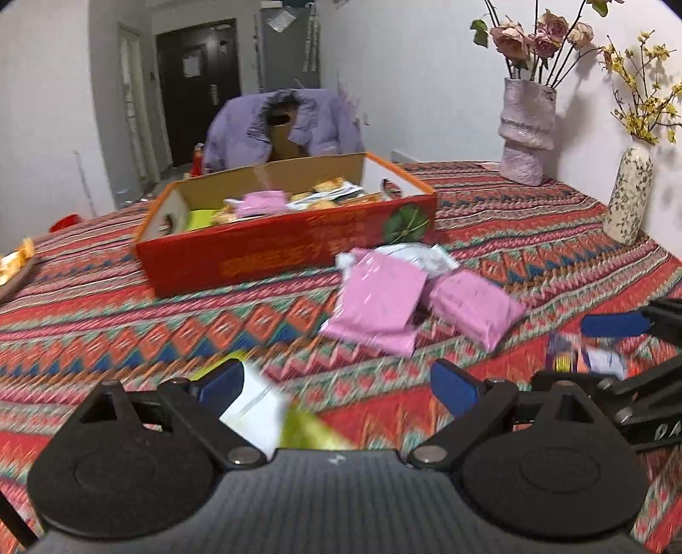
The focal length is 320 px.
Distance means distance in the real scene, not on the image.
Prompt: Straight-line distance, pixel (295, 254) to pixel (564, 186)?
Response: Around 660 mm.

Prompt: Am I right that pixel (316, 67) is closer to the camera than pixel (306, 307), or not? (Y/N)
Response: N.

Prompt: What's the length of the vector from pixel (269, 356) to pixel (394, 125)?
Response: Around 1512 mm.

